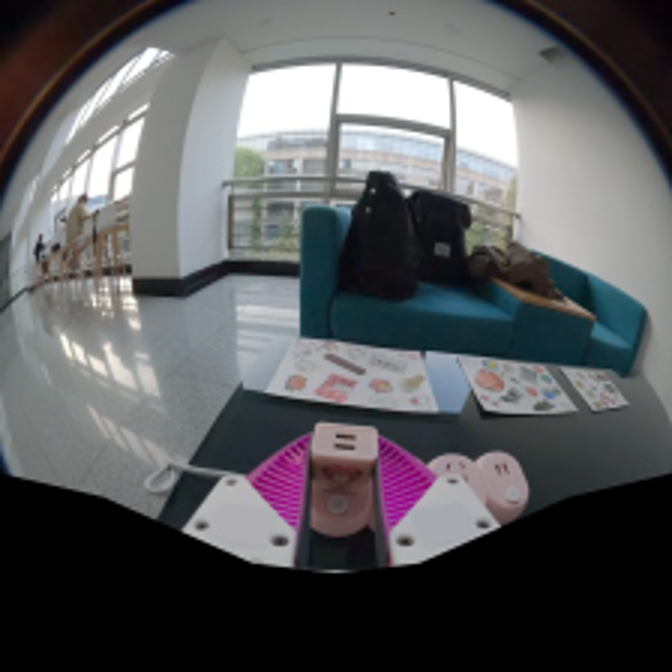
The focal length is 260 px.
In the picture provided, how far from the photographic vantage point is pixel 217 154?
2008 millimetres

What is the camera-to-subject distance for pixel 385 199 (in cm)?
62.1

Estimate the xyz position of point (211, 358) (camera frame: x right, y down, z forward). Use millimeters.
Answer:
(-649, 121, 1250)

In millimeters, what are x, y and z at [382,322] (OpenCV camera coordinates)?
(131, -36, 746)

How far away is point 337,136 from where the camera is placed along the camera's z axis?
2.227m

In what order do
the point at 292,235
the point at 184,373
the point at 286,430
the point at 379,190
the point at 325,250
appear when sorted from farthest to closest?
the point at 292,235 → the point at 184,373 → the point at 325,250 → the point at 379,190 → the point at 286,430

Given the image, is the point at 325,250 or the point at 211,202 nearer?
the point at 325,250

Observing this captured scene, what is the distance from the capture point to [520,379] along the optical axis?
0.360 m

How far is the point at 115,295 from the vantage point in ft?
6.876

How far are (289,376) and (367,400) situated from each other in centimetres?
10.9

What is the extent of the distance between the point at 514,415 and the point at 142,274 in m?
2.897

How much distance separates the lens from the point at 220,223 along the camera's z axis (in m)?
2.472

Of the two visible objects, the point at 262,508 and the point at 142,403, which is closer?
the point at 262,508

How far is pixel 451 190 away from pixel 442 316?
92.49 inches

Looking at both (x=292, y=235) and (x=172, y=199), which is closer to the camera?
(x=172, y=199)

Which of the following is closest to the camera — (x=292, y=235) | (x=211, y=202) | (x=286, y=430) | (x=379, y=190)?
(x=286, y=430)

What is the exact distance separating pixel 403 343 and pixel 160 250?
2.310 metres

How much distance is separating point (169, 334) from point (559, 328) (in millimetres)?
2008

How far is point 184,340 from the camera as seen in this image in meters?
1.384

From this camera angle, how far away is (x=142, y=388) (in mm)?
955

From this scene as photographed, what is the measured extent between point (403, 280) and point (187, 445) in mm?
899

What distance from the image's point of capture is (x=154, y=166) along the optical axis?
156.5cm

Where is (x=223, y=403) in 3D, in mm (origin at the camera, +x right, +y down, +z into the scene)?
(-456, 275, 963)
